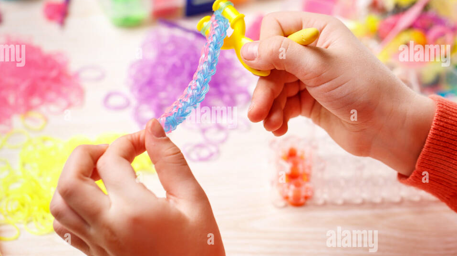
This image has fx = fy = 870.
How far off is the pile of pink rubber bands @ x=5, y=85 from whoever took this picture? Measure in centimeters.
57.4 cm
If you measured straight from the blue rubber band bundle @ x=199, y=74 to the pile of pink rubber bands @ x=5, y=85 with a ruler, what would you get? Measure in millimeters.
175 mm
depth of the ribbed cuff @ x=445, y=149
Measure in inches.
18.7 in
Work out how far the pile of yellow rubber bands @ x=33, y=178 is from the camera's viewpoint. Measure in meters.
0.522 m
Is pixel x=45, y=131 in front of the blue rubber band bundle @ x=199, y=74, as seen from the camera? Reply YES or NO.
NO
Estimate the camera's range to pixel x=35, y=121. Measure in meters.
0.558 m
